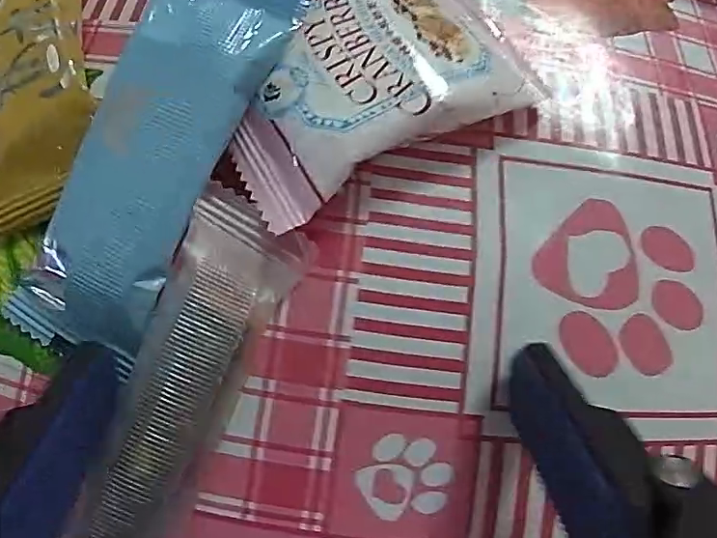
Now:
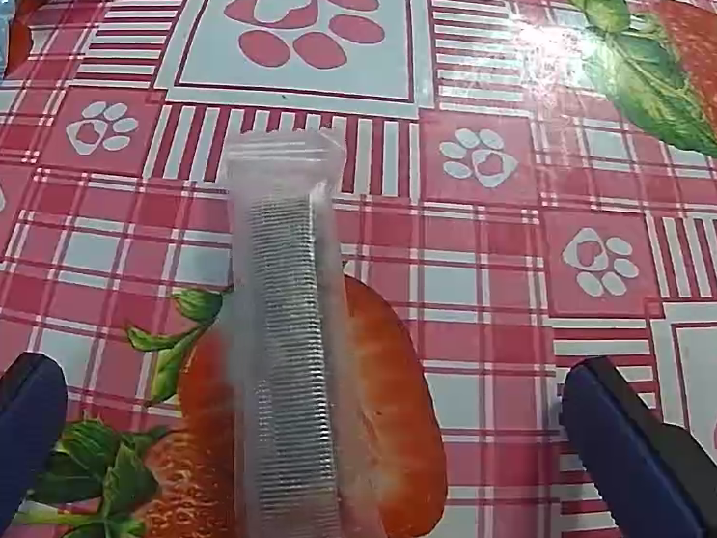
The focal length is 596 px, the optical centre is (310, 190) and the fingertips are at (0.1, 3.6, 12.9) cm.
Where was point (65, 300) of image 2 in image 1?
out of view
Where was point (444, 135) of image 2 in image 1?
out of view
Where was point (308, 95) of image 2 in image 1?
[642, 419]
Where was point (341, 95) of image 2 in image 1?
[672, 415]
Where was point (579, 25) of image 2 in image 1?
out of view
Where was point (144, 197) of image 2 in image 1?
out of view
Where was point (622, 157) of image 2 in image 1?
out of view
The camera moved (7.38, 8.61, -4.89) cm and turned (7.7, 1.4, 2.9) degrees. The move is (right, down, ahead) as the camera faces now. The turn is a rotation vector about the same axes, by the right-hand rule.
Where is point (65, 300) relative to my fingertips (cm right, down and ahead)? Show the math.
Match in image 1: out of view, so can't triangulate
Estimated depth ≈ 12.0 cm
Right of the camera ≈ -5.3 cm
Down from the camera ≈ 2.4 cm
Offset = (right, down, depth) − fingertips = (-5.3, 2.4, 12.0) − (0.1, 3.6, 12.9) = (-5.4, -1.2, -0.9) cm
Between the fingers? no
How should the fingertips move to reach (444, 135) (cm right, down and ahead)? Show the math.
Match in image 1: out of view, so can't triangulate
Estimated depth ≈ 14.6 cm
Right of the camera = (x − centre x) × depth / focal length = (444 − 310) × 14.6 / 596 = 3.3 cm
Down from the camera = (y − centre y) × depth / focal length = (135 − 190) × 14.6 / 596 = -1.3 cm
Offset = (right, down, depth) − fingertips = (3.3, -1.3, 14.6) − (0.1, 3.6, 12.9) = (3.2, -4.9, 1.7) cm
Between the fingers? no
